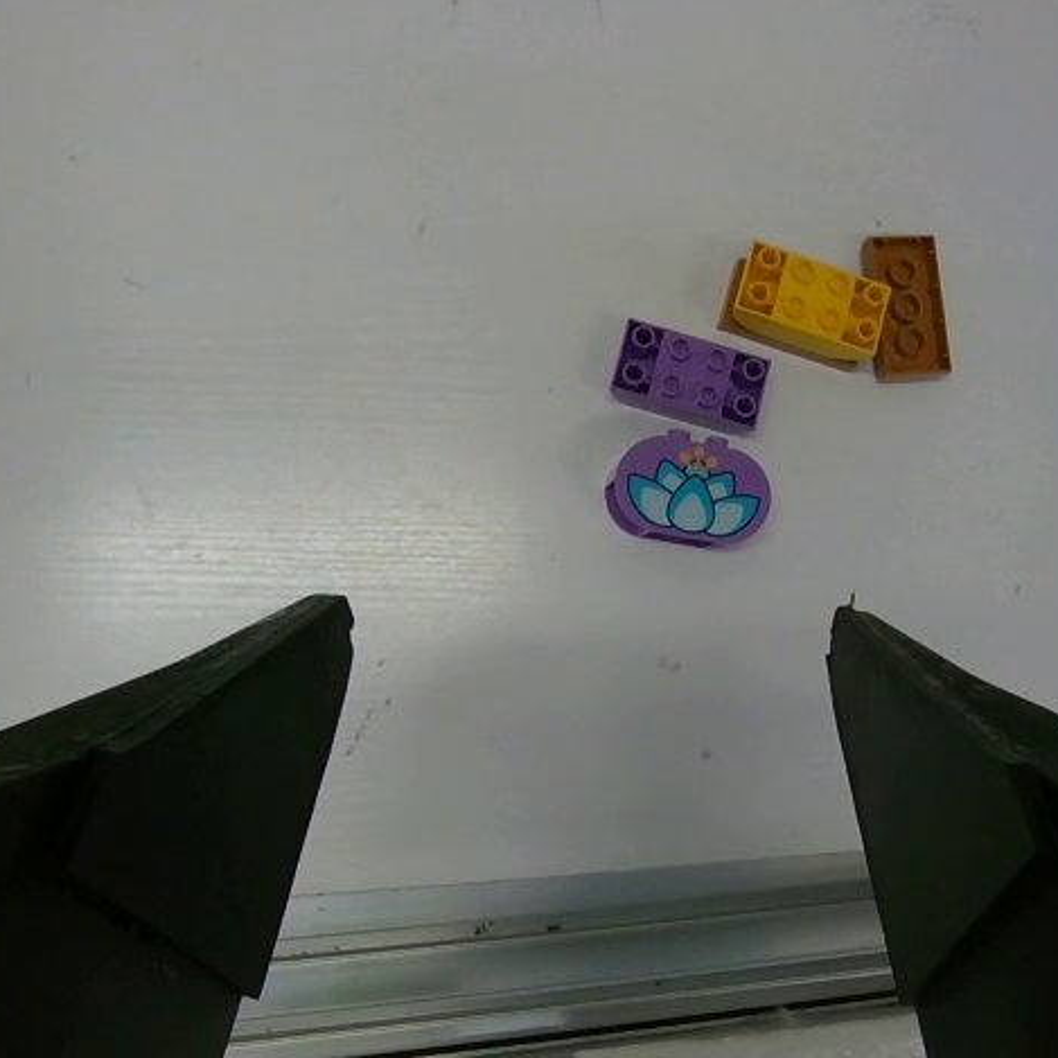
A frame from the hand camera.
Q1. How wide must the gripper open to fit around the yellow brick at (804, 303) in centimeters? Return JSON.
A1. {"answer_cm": 3.7}

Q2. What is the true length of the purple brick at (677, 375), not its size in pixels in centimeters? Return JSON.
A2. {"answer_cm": 6.2}

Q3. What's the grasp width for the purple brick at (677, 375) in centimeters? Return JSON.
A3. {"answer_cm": 3.5}

